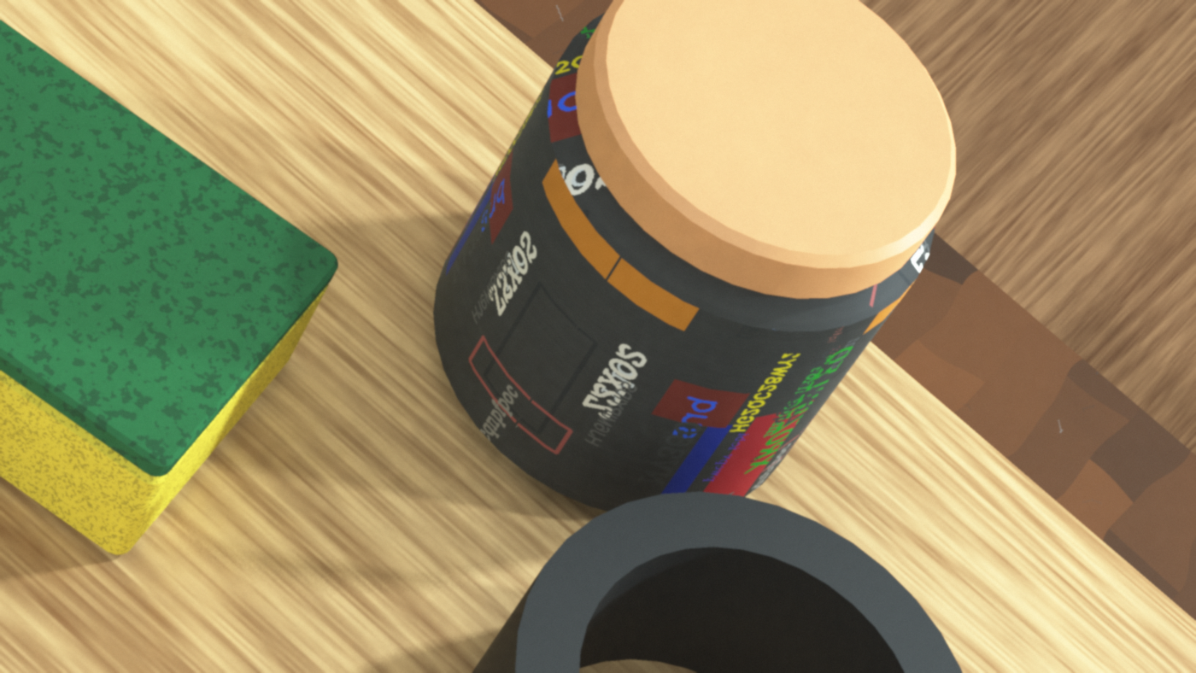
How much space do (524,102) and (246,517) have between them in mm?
148

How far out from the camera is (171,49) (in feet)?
2.837

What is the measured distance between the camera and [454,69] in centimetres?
89.3

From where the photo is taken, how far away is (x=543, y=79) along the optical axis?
0.902 metres

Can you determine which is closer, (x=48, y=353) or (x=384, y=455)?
(x=48, y=353)

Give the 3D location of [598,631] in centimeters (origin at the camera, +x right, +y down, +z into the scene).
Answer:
(0.0, 6.3, 79.1)

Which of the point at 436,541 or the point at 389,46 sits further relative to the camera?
the point at 389,46

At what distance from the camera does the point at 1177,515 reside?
1417mm

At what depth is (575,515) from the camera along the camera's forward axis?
2.724 feet

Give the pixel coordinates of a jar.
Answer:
[693, 242]

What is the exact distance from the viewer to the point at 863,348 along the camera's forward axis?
0.806 metres

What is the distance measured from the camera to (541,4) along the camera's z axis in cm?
144.8

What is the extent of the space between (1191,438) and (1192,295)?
137 millimetres

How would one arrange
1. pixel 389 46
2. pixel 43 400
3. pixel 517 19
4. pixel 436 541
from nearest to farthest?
1. pixel 43 400
2. pixel 436 541
3. pixel 389 46
4. pixel 517 19

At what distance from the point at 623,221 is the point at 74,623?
0.140 metres

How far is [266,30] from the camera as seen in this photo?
87.9 centimetres

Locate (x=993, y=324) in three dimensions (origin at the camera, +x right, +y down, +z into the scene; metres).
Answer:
(0.153, -0.004, 1.439)

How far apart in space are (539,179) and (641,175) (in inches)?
1.33
